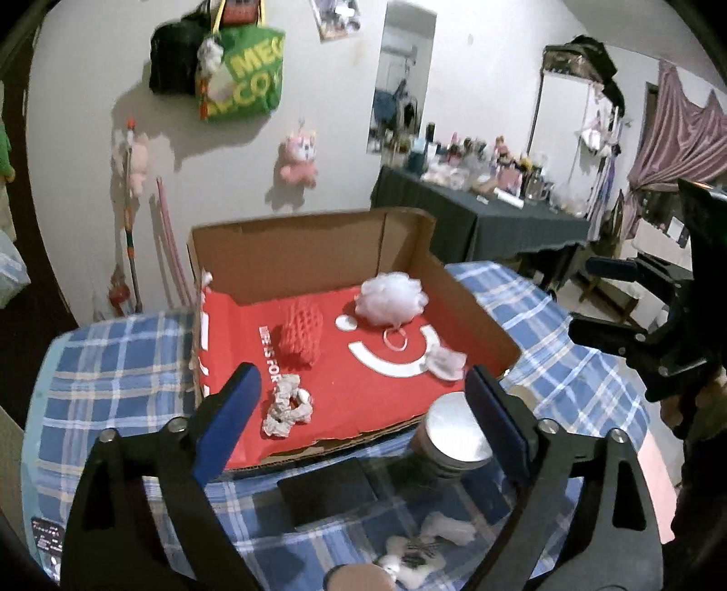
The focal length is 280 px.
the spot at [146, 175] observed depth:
0.80 m
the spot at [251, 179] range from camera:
1.09 m
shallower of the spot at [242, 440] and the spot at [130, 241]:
The spot at [242, 440]
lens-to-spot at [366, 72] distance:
0.98 m
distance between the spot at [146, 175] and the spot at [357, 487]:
1.22 m
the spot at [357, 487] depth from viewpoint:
0.17 m
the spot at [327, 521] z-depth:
0.16 m
